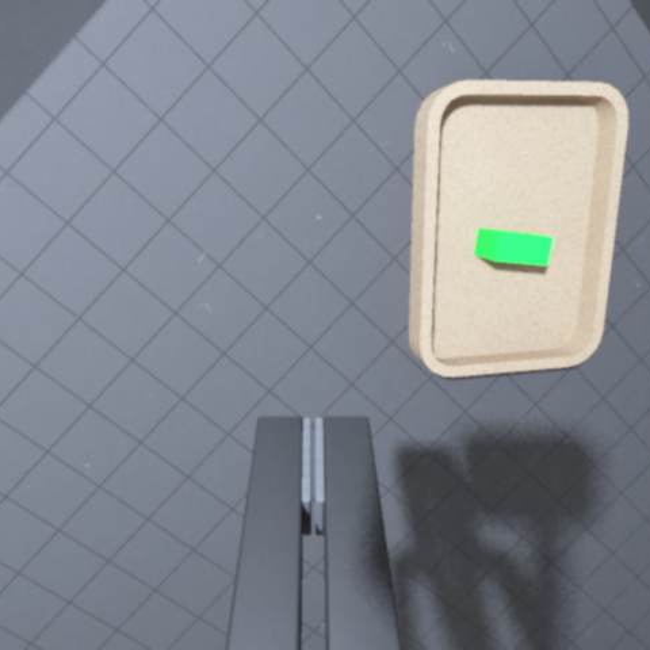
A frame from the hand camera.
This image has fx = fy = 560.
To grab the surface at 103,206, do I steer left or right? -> Left.
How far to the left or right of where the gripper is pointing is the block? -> 123 millimeters right.
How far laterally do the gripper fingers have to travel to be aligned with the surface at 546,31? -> 144 millimeters right.
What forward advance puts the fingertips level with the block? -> Around 209 millimeters.
